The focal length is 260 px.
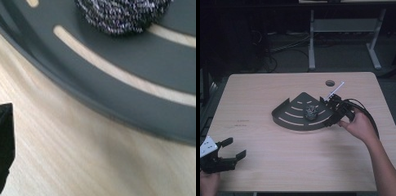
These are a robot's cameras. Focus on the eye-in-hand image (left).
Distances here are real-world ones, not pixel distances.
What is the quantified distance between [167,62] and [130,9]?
49mm

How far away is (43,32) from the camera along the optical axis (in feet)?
0.591

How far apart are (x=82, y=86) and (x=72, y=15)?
0.171ft

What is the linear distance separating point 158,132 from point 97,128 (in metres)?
0.040

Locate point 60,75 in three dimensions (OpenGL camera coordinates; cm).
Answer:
(-2.6, 1.6, -17.4)

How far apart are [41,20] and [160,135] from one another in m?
0.114

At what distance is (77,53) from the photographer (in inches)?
7.05

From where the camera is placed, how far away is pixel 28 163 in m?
0.170

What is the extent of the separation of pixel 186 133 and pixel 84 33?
97mm

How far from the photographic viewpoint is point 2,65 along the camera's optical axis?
0.584ft

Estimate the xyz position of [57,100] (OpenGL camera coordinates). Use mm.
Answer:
(-28, -2, -175)

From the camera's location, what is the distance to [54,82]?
162 millimetres

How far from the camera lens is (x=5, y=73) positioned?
17.7 cm

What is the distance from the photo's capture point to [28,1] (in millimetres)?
183

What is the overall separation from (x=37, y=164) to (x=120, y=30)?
0.104m

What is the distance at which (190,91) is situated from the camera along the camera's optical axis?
17.6 centimetres

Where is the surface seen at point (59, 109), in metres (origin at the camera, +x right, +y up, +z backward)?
(-0.026, -0.008, -0.174)

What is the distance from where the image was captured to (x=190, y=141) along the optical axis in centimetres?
16.9
